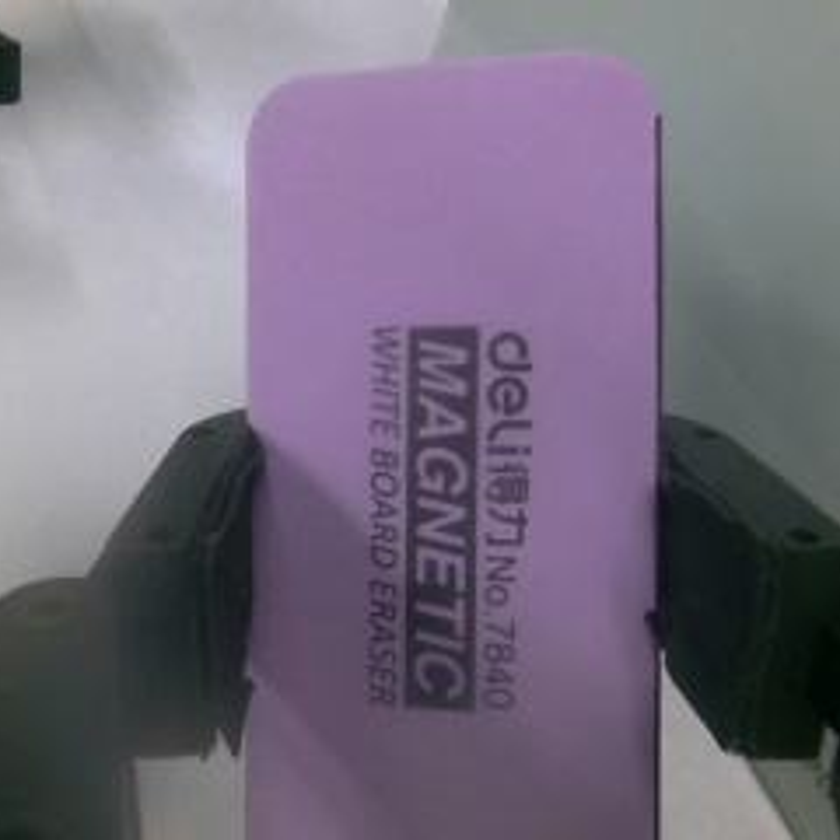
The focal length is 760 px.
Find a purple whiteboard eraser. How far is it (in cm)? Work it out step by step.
Pixel: (453, 180)
Opposite edges: (267, 447), (656, 447)
Size in the image = 656 - 267 = 389 px
Actual size: about 4.1 cm
Depth = focal length * actual size / size in the image = 760 * 4.1 / 389 = 8.0 cm
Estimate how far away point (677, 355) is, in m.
0.146
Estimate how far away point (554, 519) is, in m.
0.077
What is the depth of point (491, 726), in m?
0.077
